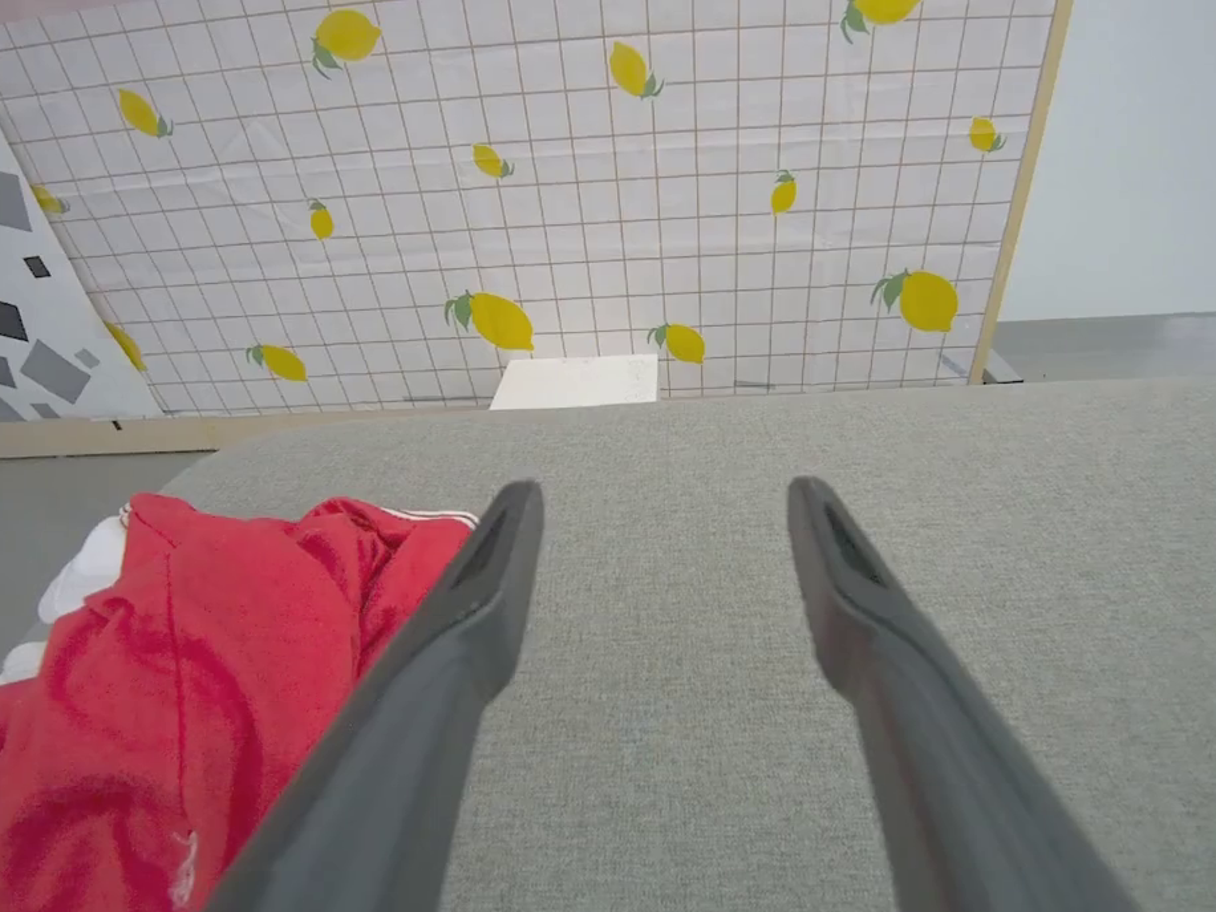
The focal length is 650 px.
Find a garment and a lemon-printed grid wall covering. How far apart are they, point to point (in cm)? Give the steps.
Garment: at (43, 834), depth: about 16.9 cm
Lemon-printed grid wall covering: at (385, 187), depth: about 82.1 cm
Offset in the image plane: about 47.0 cm
Depth offset = 82.1 - 16.9 = 65.2 cm
Total distance = sqrt(offset in the image plane^2 + depth offset^2) = sqrt(47.0^2 + 65.2^2) = 80.4 cm
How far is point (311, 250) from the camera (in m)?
0.87
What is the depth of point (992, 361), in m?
0.99
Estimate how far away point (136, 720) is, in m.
0.17
